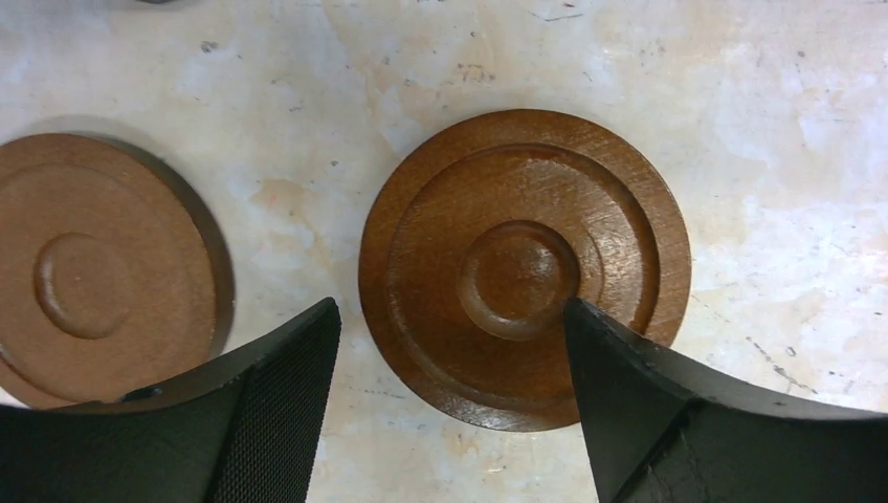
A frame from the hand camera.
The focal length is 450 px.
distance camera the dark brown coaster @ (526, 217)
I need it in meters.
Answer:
roughly 0.150 m
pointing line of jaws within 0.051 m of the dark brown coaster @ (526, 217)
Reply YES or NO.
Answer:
YES
